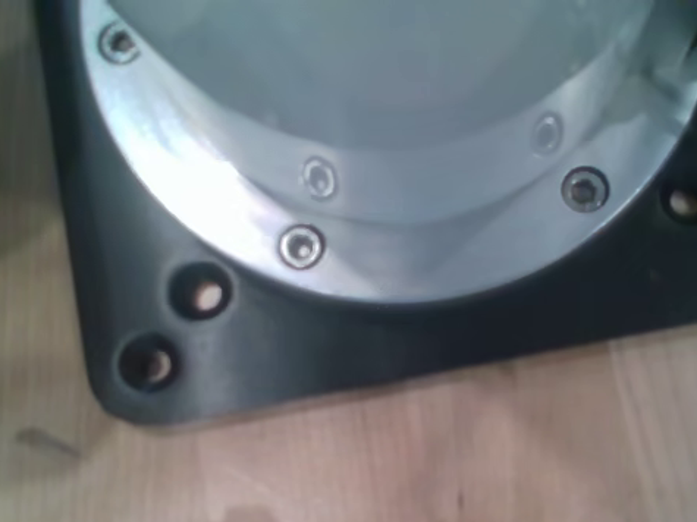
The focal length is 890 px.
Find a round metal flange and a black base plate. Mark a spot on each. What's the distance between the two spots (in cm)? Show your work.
Round metal flange: at (439, 245), depth ≈ 14.9 cm
Black base plate: at (655, 271), depth ≈ 17.3 cm
Offset across the image ≈ 4.2 cm
Depth offset = 17.3 - 14.9 = 2.4 cm
Straight-line distance = √(offset across the image² + depth offset²) = √(4.2² + 2.4²) = 4.8 cm
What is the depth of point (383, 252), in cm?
15.5
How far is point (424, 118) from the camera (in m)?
0.10
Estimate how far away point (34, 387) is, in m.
0.18
